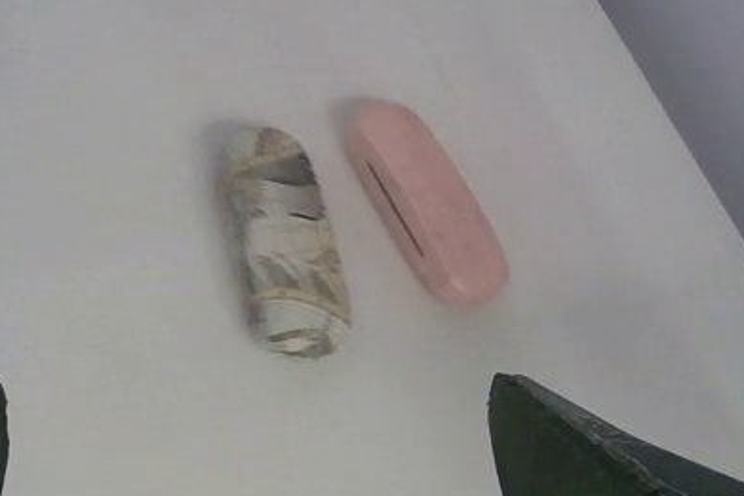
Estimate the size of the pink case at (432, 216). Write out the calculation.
Real size ≈ 16.2 cm
Edges: (365, 103), (484, 301)
Size in pixels = sqrt((484 - 365)^2 + (301 - 103)^2) = 231 px
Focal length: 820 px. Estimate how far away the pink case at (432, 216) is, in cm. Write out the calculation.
Distance = focal length * real size / size in pixels = 820 * 16.2 / 231 = 57.5 cm
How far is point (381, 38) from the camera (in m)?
0.657
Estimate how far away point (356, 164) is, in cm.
57.1
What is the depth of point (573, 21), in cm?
75.3
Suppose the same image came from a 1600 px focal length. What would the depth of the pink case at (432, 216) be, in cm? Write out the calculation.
Distance = focal length * real size / size in pixels = 1600 * 16.2 / 231 = 112.2 cm
